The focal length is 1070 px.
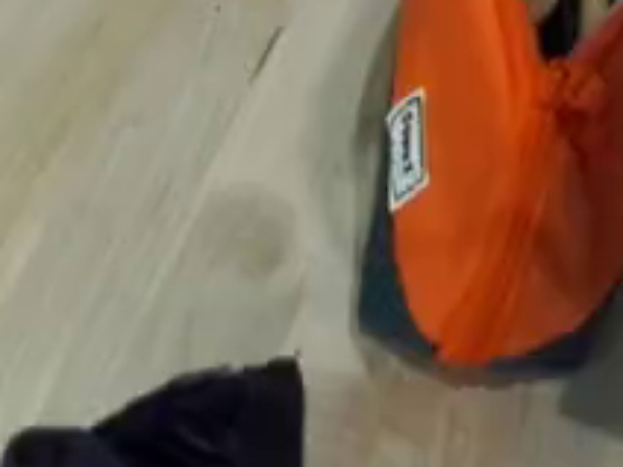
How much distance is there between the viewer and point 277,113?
16.19 inches

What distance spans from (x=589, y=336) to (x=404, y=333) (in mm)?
63

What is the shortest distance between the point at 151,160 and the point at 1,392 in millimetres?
102

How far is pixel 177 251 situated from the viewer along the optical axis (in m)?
0.382

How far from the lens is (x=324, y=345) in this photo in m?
0.363

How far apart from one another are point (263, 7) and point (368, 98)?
61 mm

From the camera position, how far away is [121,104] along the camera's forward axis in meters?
0.414

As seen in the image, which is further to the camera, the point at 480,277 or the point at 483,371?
the point at 483,371

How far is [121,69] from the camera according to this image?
16.61 inches

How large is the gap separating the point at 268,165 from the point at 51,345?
0.103 meters

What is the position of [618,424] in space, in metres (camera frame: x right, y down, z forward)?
(0.101, 0.063, 0.349)

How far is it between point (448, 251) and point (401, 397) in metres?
0.062

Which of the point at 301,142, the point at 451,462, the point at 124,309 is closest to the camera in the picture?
the point at 451,462

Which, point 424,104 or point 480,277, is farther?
point 424,104

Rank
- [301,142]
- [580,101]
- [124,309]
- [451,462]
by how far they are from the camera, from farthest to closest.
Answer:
[301,142], [124,309], [451,462], [580,101]

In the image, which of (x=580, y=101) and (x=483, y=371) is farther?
(x=483, y=371)

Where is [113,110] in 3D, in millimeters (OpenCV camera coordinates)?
(-76, -47, 412)

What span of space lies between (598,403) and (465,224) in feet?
0.289

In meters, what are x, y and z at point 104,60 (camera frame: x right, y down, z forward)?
(-0.081, -0.067, 0.424)

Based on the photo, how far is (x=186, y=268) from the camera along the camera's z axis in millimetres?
378

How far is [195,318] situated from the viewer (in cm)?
36.8

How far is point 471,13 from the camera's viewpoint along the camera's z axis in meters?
0.322

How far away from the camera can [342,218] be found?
0.389 metres
